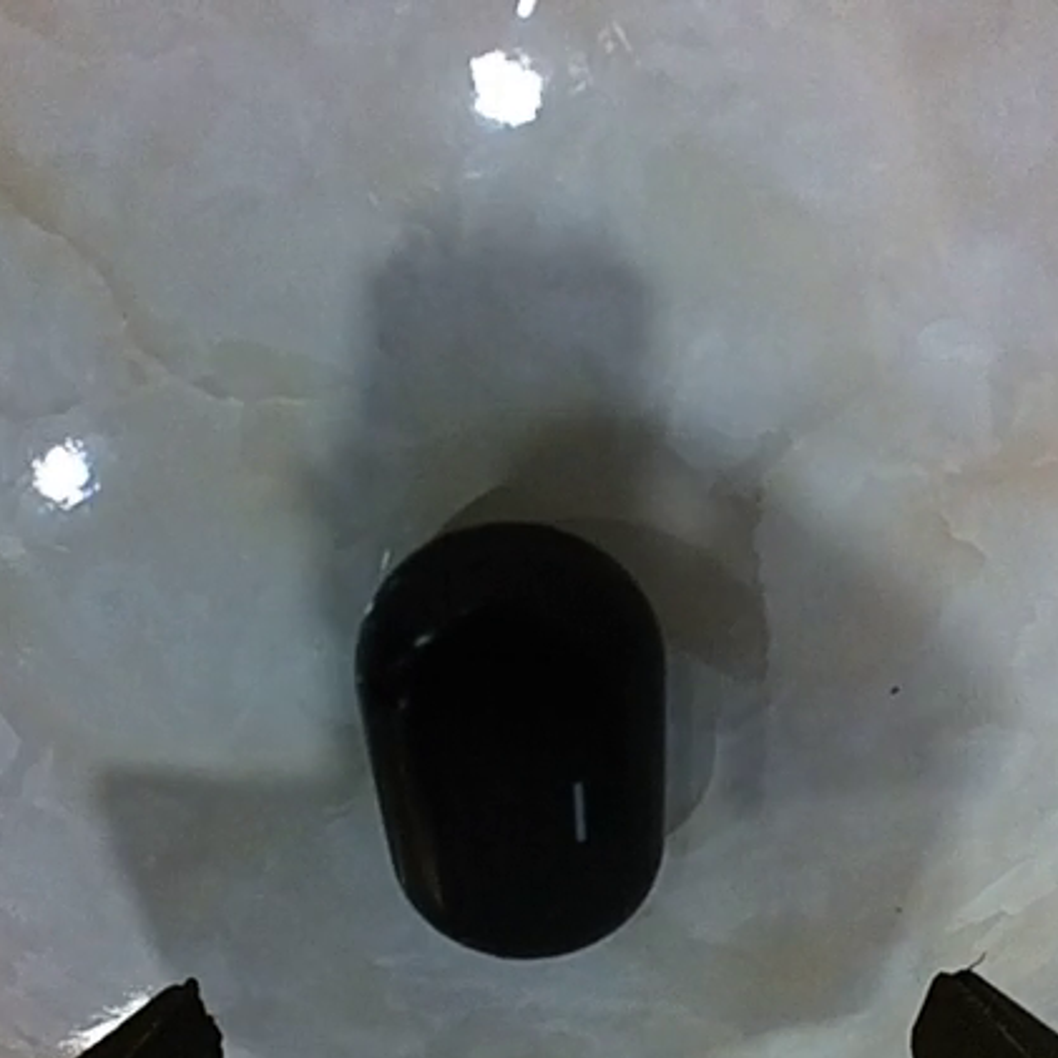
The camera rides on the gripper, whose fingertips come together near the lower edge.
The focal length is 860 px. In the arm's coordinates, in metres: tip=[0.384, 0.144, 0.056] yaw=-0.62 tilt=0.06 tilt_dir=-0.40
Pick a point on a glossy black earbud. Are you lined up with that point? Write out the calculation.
Glossy black earbud: pixel (513, 664)
Where the gripper would land: (556, 908)
Offset right in the picture ≈ -0.004 m
Offset up in the picture ≈ 0.039 m
Picture right, in the arm's axes = (cos(yaw), sin(yaw)) = (cos(-0.62), sin(-0.62)) = (0.814, -0.581)
Picture up, in the arm's axes = (-sin(yaw), cos(yaw)) = (0.581, 0.814)
Move = offset right × picture right + offset up × picture up = -0.004 × (0.814, -0.581) + 0.039 × (0.581, 0.814) = (0.019, 0.034) m
Goal = tip + move = (0.384, 0.144) + (0.019, 0.034) = (0.403, 0.178) m
Length of the move = √(0.019² + 0.034²) = 0.039 m
Lined up (within 0.02 m)? 0.039 ≥ 0.02, so no
